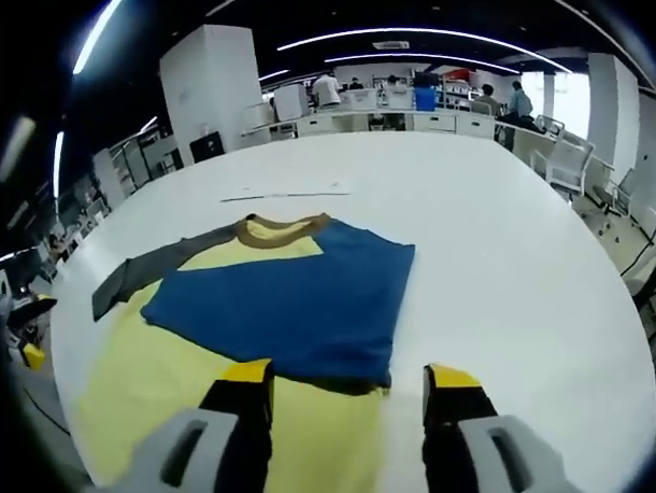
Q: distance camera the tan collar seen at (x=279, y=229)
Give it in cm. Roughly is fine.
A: Approximately 30 centimeters.
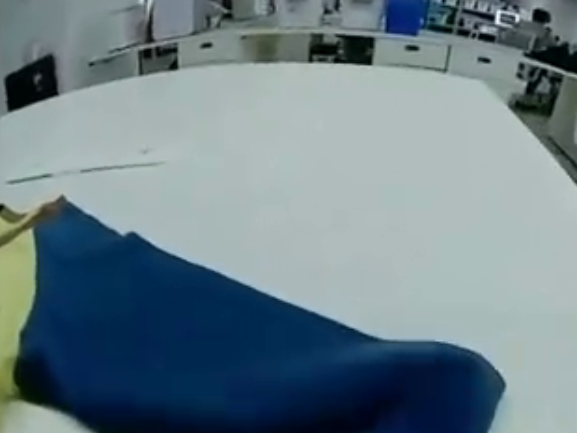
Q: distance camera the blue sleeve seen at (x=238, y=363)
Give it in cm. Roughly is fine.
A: Approximately 18 centimeters.
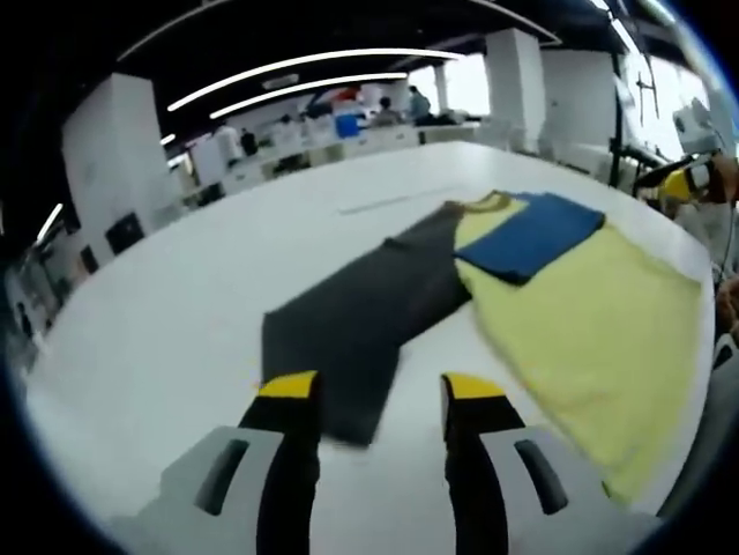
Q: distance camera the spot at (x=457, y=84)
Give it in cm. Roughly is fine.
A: Approximately 410 centimeters.
